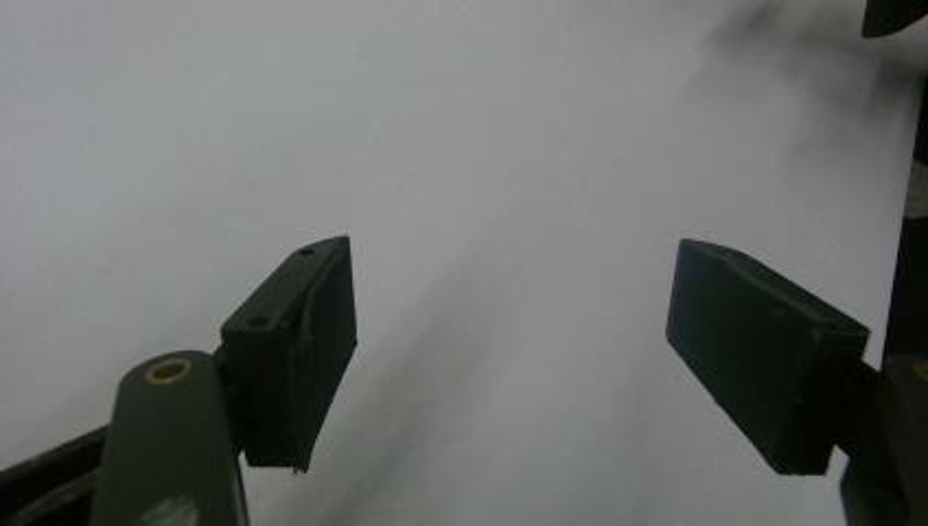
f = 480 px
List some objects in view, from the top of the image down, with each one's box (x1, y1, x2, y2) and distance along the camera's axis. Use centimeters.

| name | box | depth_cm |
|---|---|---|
| black object | [0, 237, 357, 526] | 6.8 |
| black object | [668, 239, 928, 526] | 8.9 |

